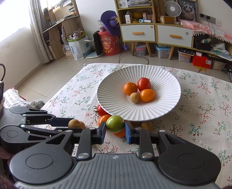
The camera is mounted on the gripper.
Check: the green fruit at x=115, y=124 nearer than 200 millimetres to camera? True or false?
true

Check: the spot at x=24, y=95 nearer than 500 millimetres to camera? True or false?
false

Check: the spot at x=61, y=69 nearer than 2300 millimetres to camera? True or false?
true

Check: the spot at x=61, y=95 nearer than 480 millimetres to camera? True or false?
true

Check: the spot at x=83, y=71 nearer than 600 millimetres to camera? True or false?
true

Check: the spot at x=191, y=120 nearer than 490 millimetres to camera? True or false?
true

